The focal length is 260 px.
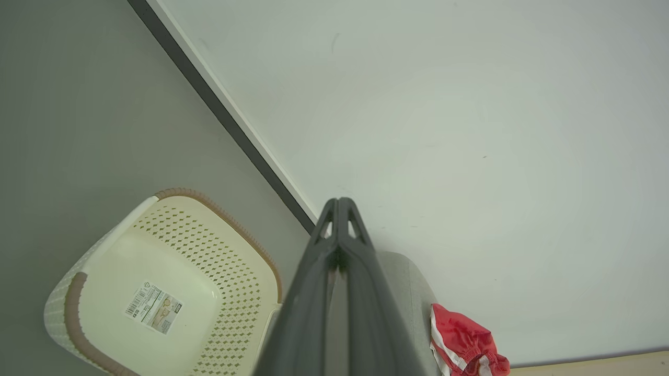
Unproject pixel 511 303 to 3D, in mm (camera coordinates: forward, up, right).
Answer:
(994, -414, 705)

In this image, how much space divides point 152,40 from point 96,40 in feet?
0.40

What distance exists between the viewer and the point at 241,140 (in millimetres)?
664

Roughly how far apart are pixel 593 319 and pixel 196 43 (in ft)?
5.56

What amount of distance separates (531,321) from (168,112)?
1.51m

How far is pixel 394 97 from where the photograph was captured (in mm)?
559

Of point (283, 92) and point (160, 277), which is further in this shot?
point (283, 92)

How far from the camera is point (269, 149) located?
680 millimetres

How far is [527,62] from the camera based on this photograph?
488mm

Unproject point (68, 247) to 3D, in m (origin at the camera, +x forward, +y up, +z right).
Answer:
(0.339, -0.066, -0.377)

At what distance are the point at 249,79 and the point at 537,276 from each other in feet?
3.63

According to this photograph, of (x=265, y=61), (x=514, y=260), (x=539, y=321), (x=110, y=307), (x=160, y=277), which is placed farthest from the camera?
(x=539, y=321)

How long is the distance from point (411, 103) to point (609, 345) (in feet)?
5.12

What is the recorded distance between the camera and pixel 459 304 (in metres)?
1.04

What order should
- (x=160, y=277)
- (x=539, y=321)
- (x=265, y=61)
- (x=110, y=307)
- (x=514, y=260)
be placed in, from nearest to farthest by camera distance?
1. (x=110, y=307)
2. (x=160, y=277)
3. (x=265, y=61)
4. (x=514, y=260)
5. (x=539, y=321)

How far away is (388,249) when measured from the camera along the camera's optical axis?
0.88 m

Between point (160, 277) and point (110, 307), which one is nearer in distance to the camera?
point (110, 307)

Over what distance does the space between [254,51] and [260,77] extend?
53 millimetres

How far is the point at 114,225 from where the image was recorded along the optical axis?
397 mm

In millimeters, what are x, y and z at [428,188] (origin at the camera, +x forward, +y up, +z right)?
(704, 32, 257)

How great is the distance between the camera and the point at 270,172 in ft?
2.36

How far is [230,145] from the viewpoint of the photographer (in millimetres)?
670

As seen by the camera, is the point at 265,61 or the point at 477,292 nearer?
the point at 265,61
